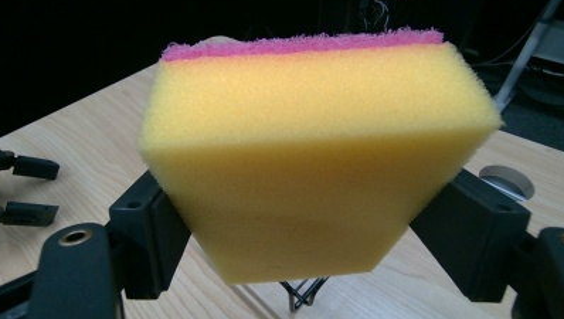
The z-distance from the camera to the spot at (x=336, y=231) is 9 cm.
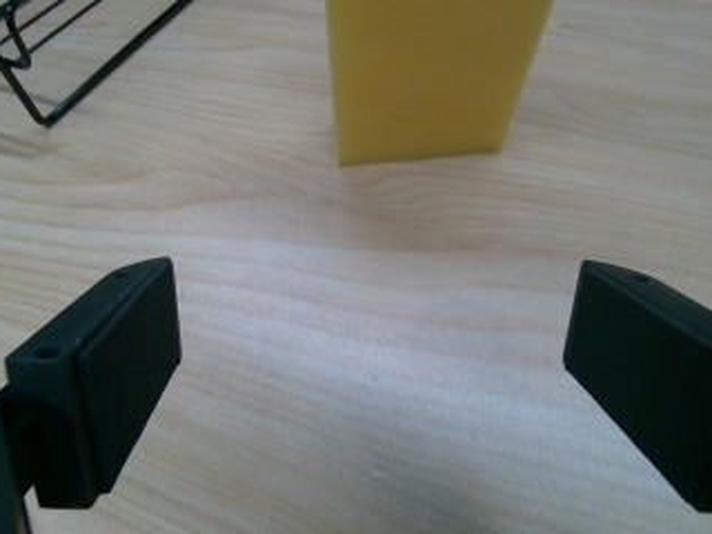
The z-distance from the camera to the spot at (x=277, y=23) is 27 cm.
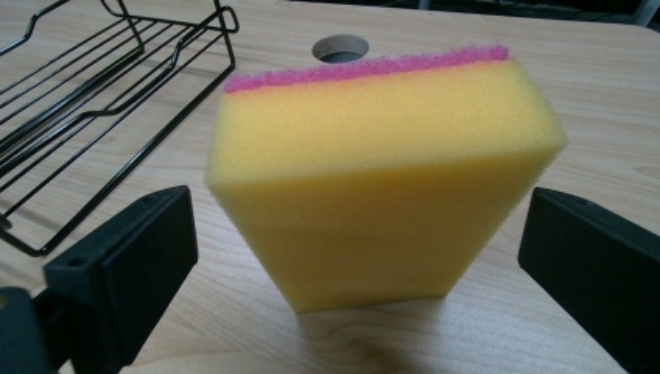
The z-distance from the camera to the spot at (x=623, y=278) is 7 cm.
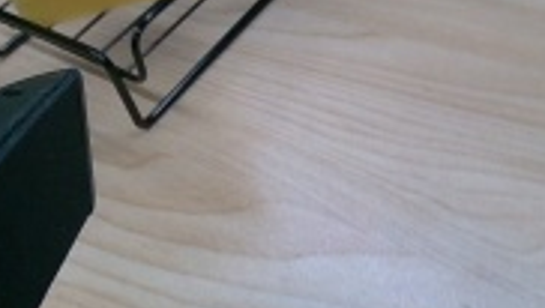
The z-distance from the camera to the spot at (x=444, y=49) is 28 cm.
